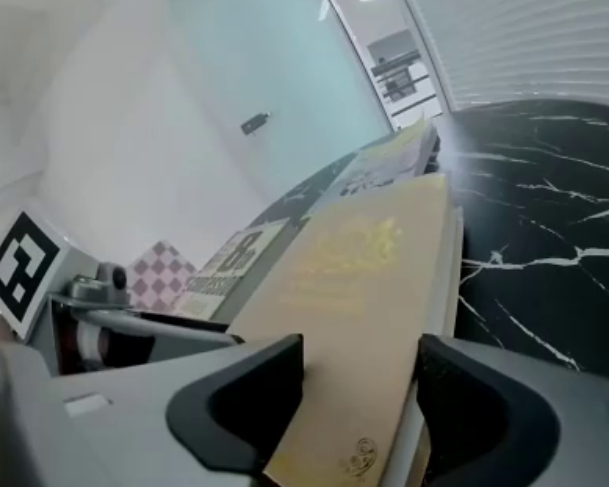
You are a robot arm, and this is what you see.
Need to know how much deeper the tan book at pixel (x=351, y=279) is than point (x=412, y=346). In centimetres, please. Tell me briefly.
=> by 3.6 cm
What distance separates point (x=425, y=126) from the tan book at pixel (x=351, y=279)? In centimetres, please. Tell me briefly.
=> Estimated: 36.3 cm.
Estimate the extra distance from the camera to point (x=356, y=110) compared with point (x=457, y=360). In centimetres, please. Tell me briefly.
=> About 136.3 cm further away.
